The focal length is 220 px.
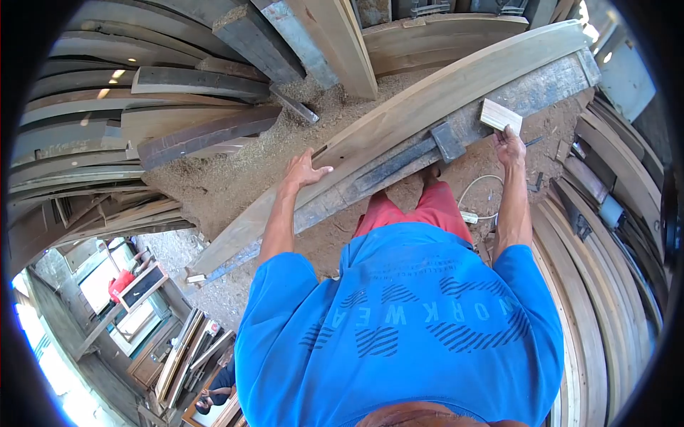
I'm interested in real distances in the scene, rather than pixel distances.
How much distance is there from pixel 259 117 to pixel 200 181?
0.56m

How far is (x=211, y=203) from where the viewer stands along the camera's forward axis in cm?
126.8

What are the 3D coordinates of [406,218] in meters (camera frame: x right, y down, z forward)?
(0.191, 0.003, 0.639)

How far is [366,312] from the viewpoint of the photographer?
0.26 meters

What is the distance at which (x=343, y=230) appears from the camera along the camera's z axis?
4.941ft

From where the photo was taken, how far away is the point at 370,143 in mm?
548

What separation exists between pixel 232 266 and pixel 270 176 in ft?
1.72

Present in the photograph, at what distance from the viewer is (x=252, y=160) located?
1.11 m

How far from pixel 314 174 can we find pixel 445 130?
372 mm

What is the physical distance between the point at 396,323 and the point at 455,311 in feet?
0.25

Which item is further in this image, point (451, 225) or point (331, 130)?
point (331, 130)

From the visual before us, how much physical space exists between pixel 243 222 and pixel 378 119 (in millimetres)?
578

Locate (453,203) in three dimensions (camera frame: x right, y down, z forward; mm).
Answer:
(368, -45, 662)

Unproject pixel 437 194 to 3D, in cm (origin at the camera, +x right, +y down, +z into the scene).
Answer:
(34.4, -8.2, 74.2)

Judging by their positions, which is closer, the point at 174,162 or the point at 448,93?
the point at 448,93

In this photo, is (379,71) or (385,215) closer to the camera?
(385,215)

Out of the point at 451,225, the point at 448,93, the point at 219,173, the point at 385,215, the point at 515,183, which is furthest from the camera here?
the point at 219,173

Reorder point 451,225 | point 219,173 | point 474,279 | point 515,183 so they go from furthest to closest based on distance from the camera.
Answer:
point 219,173 > point 451,225 > point 515,183 > point 474,279

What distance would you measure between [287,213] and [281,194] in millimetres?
52

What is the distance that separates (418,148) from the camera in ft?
1.82

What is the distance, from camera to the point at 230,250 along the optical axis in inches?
34.98

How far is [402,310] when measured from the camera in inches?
9.74

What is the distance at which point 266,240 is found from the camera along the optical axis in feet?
1.52
